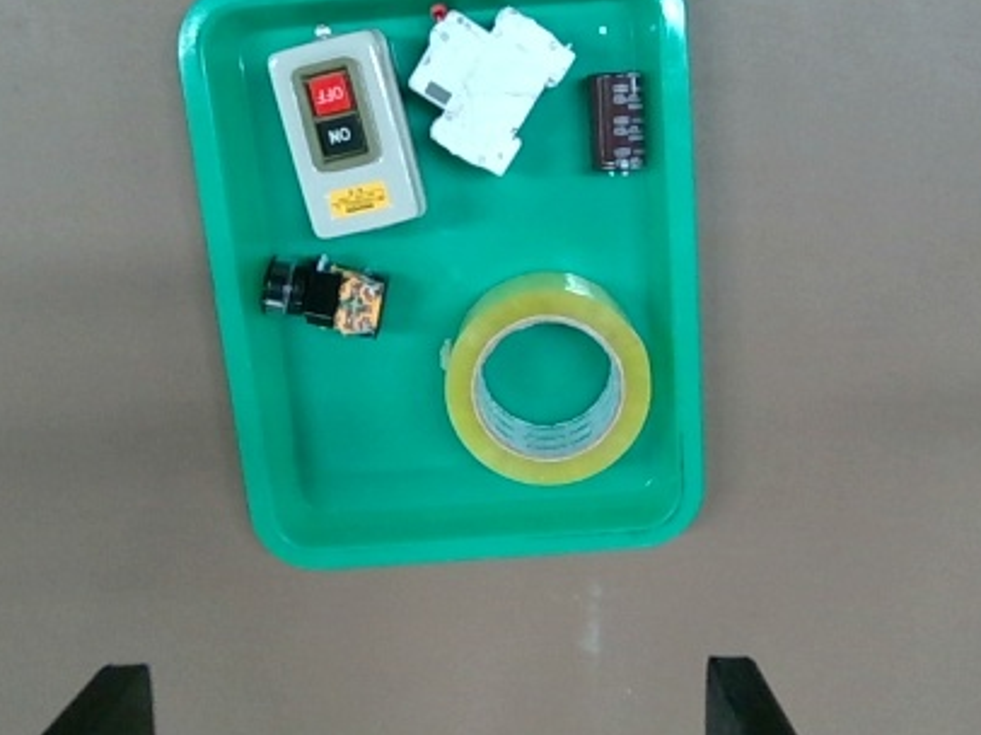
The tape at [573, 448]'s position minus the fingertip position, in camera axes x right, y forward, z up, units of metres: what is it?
(0.055, 0.358, -0.006)

